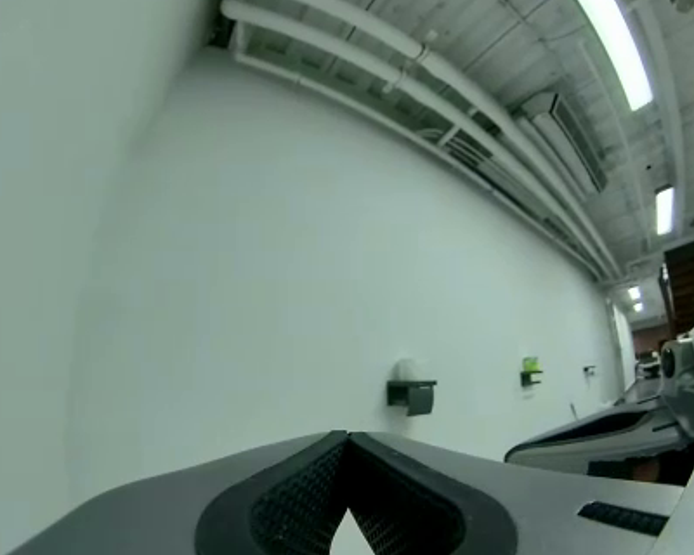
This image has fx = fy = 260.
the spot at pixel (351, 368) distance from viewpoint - 89.5cm
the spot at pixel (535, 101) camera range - 139.5cm
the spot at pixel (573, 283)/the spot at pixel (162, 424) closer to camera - the spot at pixel (162, 424)
